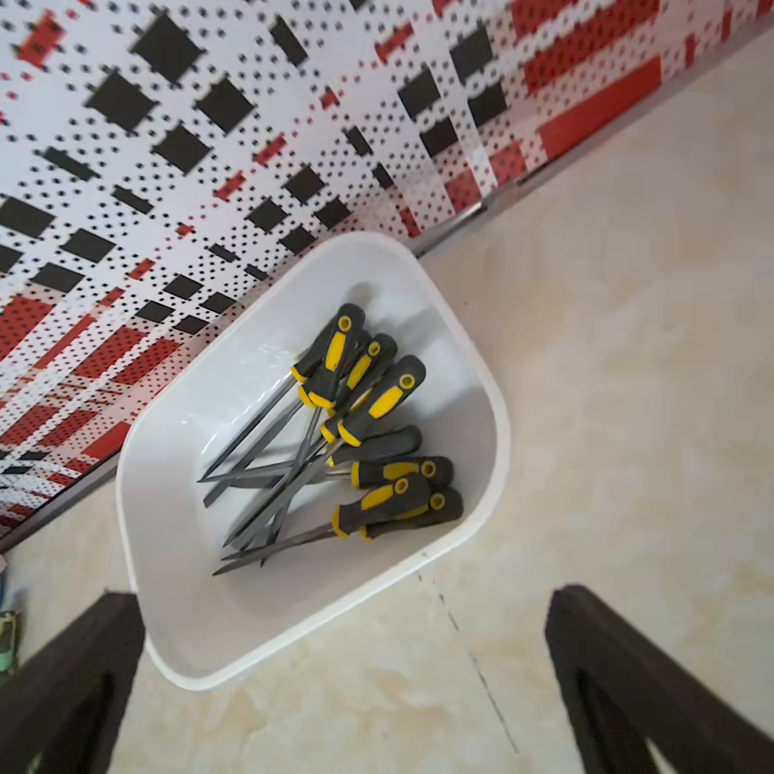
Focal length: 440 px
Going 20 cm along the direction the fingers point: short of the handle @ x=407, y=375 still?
no

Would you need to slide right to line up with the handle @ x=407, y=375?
yes

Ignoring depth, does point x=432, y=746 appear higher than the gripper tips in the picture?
no

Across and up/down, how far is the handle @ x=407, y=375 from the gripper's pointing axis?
3.9 cm right, then 2.6 cm down

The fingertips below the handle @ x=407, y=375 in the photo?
yes

